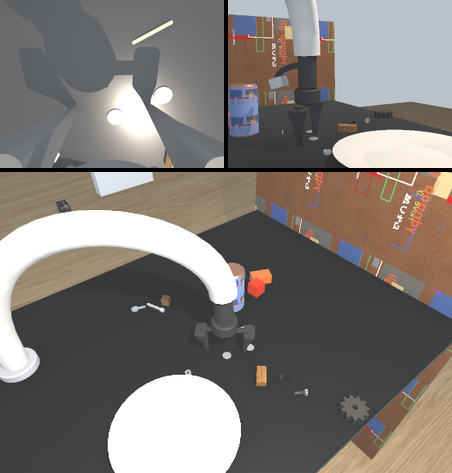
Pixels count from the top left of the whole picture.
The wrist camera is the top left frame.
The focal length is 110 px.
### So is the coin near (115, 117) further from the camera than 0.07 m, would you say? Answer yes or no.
Yes

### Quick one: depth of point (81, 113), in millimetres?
129 mm.

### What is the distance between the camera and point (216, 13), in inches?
Roughly 3.9 in.

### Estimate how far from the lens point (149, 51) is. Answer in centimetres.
The depth is 10.8 cm.

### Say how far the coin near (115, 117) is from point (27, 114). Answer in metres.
The distance is about 0.109 m.

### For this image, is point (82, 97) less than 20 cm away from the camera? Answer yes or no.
Yes

